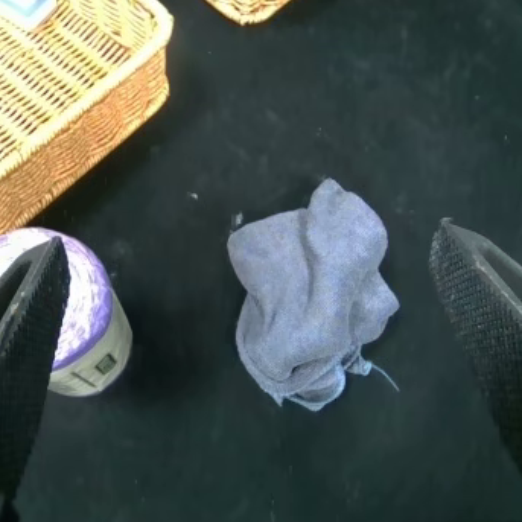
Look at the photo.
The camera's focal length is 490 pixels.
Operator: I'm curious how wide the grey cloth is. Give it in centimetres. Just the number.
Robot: 9.5
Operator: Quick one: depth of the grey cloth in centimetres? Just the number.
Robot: 28.5
